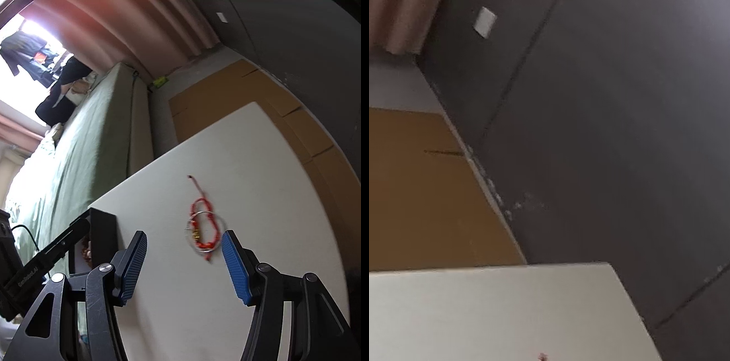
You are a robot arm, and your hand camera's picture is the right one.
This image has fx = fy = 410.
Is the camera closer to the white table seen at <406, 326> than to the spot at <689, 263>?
yes
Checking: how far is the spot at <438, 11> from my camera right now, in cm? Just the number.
148.6
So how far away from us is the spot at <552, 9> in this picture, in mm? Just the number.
1010
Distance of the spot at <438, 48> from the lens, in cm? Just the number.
146.6
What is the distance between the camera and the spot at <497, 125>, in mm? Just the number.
1158
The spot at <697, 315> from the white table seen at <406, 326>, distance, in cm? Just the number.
56.8
